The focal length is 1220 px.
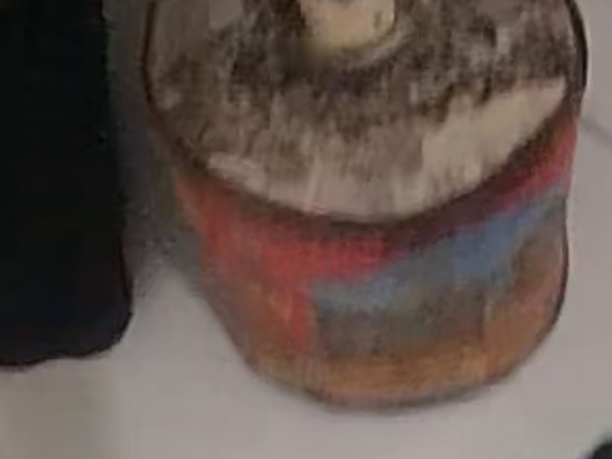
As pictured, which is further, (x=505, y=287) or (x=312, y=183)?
(x=505, y=287)

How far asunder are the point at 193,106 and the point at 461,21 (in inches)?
3.65

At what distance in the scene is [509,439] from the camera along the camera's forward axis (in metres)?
0.478

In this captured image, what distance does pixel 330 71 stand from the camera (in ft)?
1.290

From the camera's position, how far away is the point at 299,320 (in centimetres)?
42.7

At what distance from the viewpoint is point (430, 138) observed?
0.373 meters

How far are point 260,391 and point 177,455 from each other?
0.137 ft

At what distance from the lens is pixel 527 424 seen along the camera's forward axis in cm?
48.1

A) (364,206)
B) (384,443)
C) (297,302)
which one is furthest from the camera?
(384,443)

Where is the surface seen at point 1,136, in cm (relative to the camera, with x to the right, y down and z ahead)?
(-13.8, -4.2, 55.5)

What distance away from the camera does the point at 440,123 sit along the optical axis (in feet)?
1.231

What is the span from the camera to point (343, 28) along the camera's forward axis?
1.246 feet

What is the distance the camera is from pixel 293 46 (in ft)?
1.317

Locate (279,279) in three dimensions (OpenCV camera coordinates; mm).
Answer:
(-9, 17, 408)

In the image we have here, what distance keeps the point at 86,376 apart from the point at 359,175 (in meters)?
0.199

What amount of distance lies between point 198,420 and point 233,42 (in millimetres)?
166

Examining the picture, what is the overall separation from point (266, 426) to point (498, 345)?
100 mm

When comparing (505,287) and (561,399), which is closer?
(505,287)

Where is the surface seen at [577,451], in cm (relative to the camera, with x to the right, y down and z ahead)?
(10.5, 8.6, 47.2)

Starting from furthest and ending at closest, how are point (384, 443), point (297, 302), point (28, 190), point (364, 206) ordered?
point (28, 190), point (384, 443), point (297, 302), point (364, 206)

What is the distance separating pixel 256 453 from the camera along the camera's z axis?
1.586ft

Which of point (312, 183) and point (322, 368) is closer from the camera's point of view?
point (312, 183)

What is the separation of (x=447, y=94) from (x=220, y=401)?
180 mm
